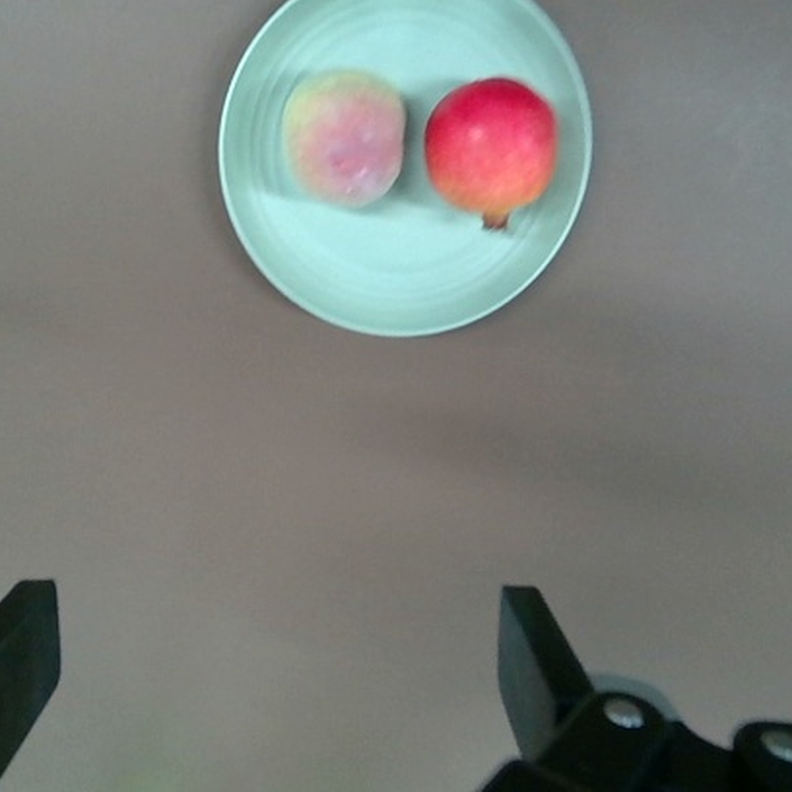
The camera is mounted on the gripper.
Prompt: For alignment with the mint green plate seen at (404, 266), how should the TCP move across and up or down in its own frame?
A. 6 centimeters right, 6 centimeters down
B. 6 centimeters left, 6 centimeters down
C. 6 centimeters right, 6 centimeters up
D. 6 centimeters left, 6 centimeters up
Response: C. 6 centimeters right, 6 centimeters up

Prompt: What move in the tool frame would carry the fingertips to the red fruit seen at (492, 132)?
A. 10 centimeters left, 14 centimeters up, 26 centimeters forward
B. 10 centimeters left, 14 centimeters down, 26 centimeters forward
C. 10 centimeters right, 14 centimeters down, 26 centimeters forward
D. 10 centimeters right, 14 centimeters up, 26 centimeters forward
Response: D. 10 centimeters right, 14 centimeters up, 26 centimeters forward

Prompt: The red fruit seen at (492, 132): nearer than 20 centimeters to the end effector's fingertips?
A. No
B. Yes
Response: A. No

